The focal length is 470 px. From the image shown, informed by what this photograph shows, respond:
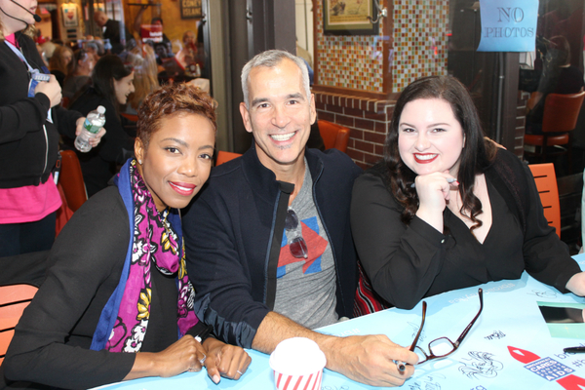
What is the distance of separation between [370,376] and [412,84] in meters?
1.16

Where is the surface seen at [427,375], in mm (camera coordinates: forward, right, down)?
(1176, 341, 457)

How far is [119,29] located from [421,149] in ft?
8.17

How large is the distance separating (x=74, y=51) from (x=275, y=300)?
249 centimetres

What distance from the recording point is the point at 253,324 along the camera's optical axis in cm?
145

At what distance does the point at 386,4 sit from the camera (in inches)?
146

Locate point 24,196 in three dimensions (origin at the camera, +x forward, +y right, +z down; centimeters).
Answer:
(227, -131, 1)

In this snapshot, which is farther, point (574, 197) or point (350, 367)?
point (574, 197)

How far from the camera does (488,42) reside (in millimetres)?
3500

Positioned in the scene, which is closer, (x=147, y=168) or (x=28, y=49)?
(x=147, y=168)

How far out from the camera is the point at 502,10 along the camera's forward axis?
3.41 meters

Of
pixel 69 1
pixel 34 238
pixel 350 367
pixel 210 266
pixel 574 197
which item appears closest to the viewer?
pixel 350 367

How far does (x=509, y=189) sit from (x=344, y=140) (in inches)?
66.2

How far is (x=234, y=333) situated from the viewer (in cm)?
148

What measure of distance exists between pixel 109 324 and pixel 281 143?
0.89m

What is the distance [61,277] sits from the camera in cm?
123

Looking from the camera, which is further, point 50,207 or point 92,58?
point 92,58

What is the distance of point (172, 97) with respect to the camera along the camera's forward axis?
1.55m

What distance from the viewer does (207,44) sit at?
11.3ft

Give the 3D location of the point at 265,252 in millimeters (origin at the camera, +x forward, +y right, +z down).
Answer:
(1794, -103, 220)

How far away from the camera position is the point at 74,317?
1.26m

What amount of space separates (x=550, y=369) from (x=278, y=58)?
1.37m

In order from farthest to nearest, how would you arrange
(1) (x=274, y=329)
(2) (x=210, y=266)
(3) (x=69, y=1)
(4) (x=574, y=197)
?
(4) (x=574, y=197)
(3) (x=69, y=1)
(2) (x=210, y=266)
(1) (x=274, y=329)
